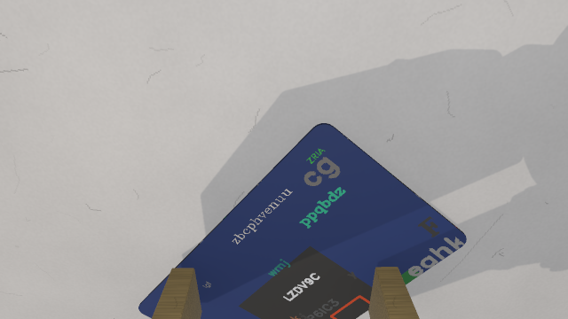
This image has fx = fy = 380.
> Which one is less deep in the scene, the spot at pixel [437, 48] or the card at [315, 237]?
spot at pixel [437, 48]
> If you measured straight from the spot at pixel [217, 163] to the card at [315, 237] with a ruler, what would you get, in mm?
33
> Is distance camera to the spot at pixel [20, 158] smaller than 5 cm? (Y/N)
N
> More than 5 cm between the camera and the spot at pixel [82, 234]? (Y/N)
Y
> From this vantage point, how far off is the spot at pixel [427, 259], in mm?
106
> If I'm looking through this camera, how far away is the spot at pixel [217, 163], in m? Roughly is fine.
0.09
